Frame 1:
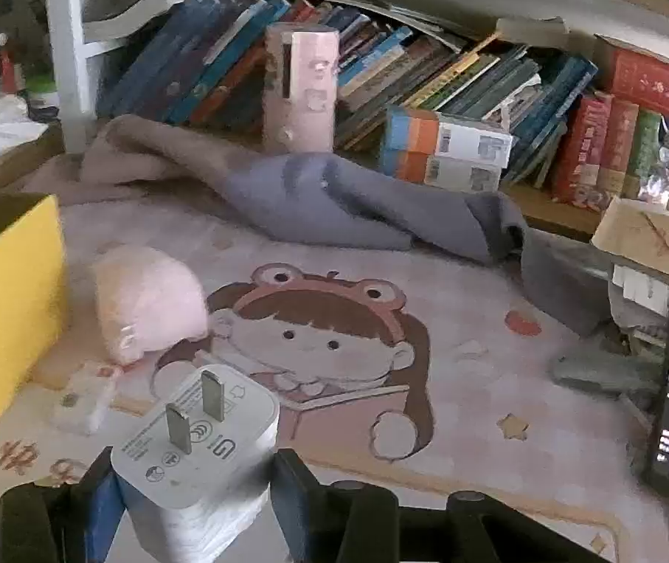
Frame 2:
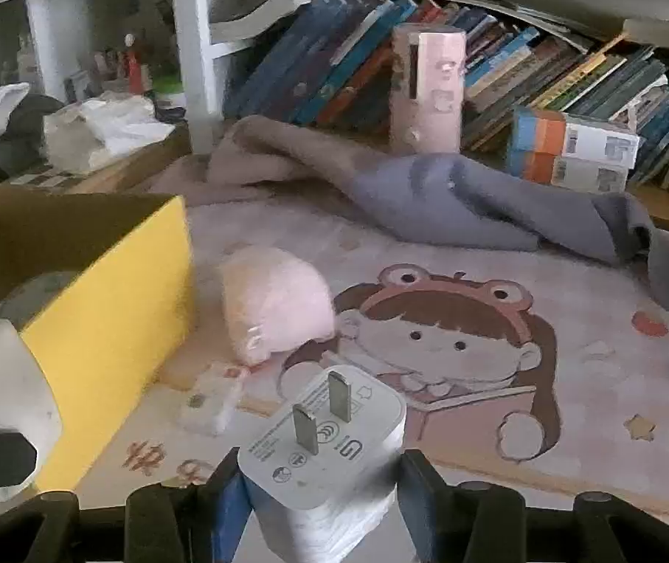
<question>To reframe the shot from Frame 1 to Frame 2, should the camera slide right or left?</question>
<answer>Left.</answer>
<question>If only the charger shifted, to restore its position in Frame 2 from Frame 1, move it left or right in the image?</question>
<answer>Right.</answer>
